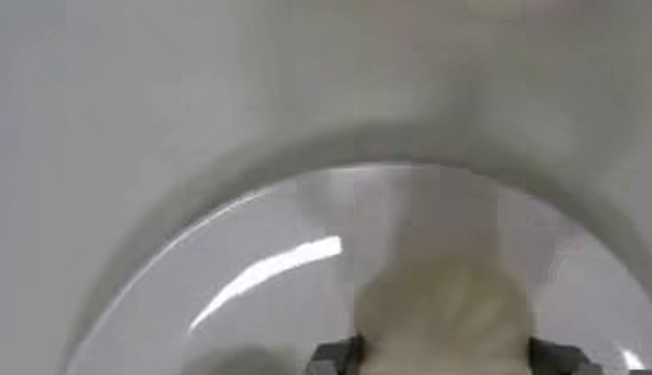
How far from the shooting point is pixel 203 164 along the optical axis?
1.085 feet

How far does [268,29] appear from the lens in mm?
331

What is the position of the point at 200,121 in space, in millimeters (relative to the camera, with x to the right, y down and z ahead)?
(-66, -35, 332)

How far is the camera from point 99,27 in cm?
33.7

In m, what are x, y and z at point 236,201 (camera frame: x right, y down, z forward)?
(-0.044, 0.008, 0.305)

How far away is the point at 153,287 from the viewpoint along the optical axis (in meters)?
0.312

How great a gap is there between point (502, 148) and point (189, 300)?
187 mm

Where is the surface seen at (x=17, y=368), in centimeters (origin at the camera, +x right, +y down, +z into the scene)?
(-16.1, 9.6, 33.3)

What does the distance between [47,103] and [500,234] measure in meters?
0.249

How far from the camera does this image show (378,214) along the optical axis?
303mm

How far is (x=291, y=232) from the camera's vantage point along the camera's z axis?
0.309 meters

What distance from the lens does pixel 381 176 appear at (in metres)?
0.298

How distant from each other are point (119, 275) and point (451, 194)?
18.2 cm

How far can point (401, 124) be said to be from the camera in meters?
0.325

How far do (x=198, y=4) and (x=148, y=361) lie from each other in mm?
191

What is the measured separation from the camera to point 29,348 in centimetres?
33.3

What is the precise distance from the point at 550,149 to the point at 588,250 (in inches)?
2.39

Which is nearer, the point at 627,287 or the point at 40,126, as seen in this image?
the point at 627,287

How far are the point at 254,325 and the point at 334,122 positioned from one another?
4.61 inches
